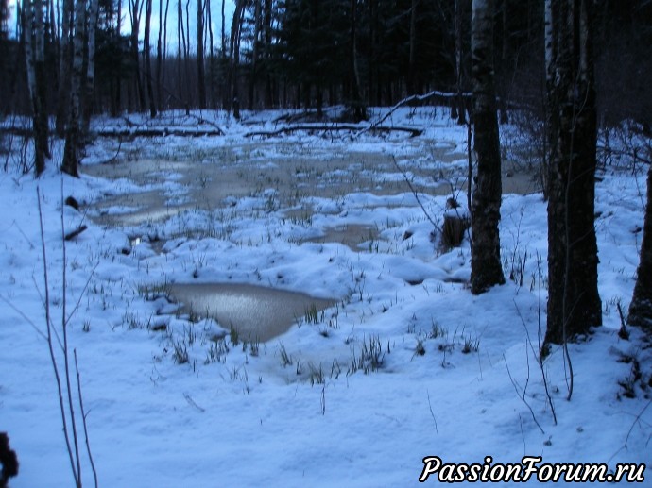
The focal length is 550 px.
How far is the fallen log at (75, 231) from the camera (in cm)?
851.6
